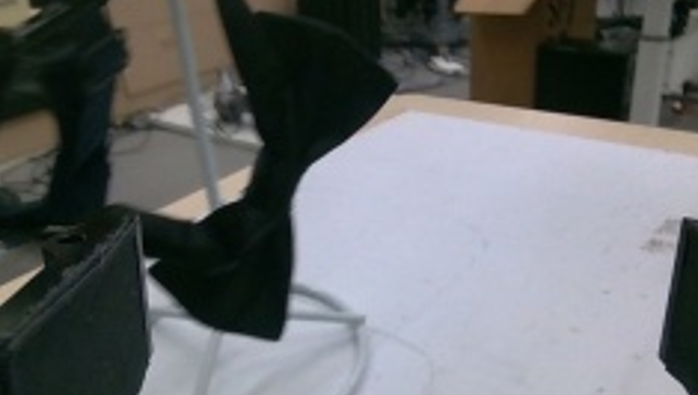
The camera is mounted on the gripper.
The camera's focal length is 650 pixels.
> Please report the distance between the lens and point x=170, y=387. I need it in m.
Roughly 0.311 metres from the viewpoint.
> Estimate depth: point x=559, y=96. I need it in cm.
215.5 centimetres from the camera.
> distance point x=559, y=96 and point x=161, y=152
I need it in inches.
I'd say 56.9 inches.
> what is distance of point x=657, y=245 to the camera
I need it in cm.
The camera is 39.9 centimetres from point x=657, y=245.
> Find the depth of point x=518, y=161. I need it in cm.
About 53.0 centimetres.
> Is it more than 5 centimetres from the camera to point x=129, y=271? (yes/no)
Yes
